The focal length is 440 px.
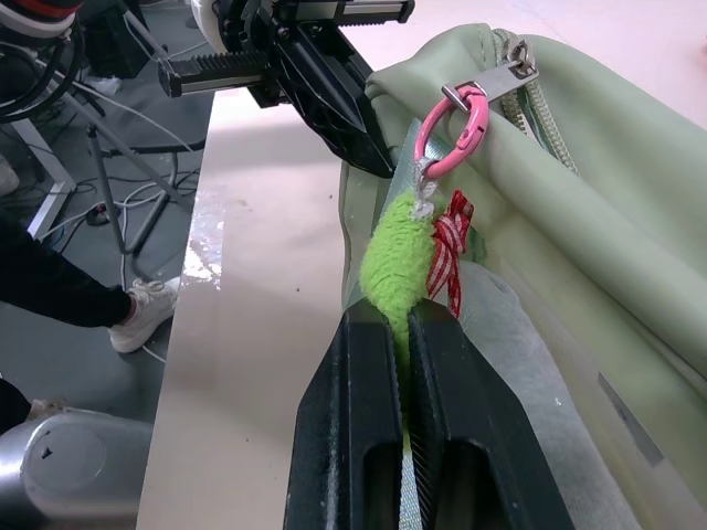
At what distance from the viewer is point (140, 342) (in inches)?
44.53

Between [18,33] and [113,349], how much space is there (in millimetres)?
1061

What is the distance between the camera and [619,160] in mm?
126

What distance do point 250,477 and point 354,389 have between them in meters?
0.179

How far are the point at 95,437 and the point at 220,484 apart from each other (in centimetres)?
22.8

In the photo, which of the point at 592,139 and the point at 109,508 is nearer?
the point at 592,139

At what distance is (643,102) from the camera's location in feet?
0.408

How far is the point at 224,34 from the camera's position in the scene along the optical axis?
0.190 meters

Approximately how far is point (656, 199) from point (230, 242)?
267mm

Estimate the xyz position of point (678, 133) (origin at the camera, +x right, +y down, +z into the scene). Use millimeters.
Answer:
(90, -36, 118)

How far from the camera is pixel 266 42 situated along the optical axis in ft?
0.591

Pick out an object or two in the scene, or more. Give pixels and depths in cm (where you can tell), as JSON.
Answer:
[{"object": "pink ring", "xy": [446, 131]}, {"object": "lime-green plush keychain", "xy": [400, 262], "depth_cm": 8.8}, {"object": "small red-and-white ribbon", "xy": [451, 246], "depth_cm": 9.4}]

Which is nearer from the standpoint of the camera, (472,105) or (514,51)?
(472,105)

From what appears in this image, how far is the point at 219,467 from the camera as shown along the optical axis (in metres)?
0.217

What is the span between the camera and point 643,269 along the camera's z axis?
0.300 ft

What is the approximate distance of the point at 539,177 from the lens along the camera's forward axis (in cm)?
10.3

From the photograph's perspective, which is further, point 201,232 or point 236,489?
point 201,232

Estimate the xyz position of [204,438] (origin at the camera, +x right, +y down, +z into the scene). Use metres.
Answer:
(-0.076, 0.092, 0.227)
